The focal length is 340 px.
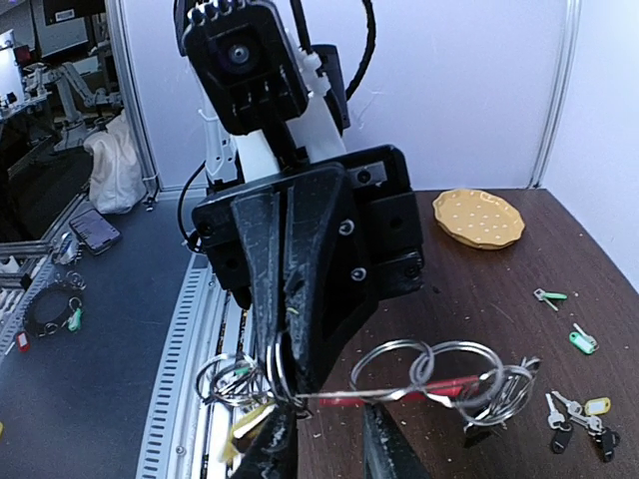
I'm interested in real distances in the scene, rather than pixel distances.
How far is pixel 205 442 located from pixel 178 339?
0.163 m

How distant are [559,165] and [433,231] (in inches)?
17.29

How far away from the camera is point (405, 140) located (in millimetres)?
753

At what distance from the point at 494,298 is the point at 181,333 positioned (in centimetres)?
48.8

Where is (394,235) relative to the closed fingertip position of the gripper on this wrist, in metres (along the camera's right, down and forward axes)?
(0.030, -0.056, 0.058)

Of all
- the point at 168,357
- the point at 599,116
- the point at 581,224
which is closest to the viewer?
the point at 168,357

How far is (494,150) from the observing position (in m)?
0.775

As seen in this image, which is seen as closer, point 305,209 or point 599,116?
point 305,209

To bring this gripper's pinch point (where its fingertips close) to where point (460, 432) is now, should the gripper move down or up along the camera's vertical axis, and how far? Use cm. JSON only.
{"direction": "down", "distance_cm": 17.7}

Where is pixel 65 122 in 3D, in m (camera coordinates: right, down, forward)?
(-1.017, -0.451, 1.013)

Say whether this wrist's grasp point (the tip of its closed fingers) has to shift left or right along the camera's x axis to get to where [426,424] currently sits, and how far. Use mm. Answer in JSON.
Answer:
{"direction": "right", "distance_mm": 120}

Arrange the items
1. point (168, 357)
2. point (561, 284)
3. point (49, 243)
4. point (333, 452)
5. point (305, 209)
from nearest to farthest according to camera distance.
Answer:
point (305, 209) → point (333, 452) → point (168, 357) → point (561, 284) → point (49, 243)

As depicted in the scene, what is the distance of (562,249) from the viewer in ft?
1.907

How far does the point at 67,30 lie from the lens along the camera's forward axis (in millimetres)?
3829

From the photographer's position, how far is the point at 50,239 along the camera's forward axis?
640 mm

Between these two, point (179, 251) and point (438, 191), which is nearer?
point (179, 251)

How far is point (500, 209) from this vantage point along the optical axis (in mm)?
667

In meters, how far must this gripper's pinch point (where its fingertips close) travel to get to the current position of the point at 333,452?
0.299

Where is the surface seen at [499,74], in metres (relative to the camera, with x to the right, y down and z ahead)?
(0.409, -0.379, 0.655)

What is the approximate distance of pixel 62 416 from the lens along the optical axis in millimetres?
323

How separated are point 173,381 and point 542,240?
71.1cm

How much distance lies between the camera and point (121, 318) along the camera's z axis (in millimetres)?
467

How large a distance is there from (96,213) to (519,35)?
3.496 feet

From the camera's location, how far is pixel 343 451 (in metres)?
0.327

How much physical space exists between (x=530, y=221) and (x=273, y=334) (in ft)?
2.454

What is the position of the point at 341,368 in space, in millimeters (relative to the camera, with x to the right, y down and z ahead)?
(23, 170, 415)

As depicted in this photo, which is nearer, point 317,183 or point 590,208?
point 317,183
